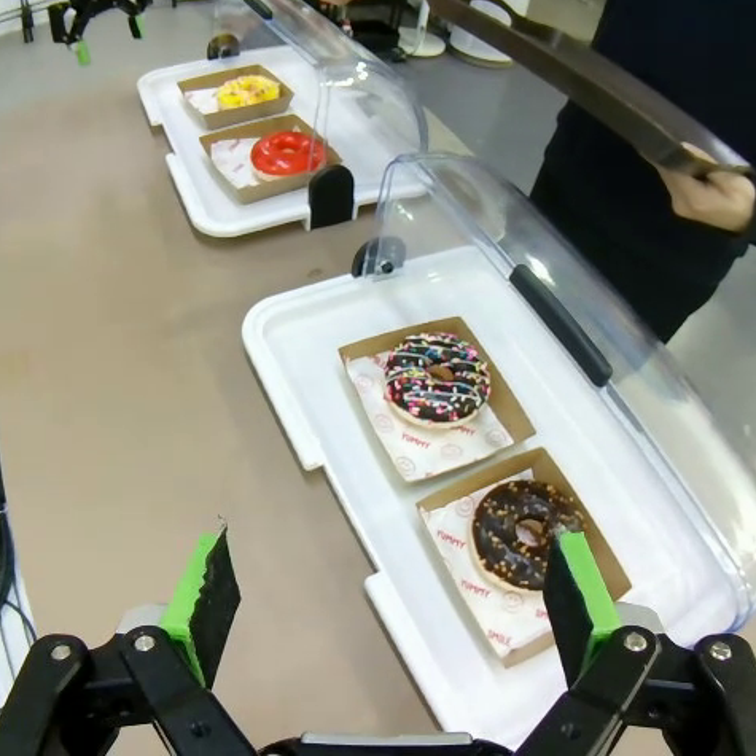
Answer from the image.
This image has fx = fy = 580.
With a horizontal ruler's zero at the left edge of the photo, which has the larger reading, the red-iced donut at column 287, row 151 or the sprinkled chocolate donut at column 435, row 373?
the sprinkled chocolate donut

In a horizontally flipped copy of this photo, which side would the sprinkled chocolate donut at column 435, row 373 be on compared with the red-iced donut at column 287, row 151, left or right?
left

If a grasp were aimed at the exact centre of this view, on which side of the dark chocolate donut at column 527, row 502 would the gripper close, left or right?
left

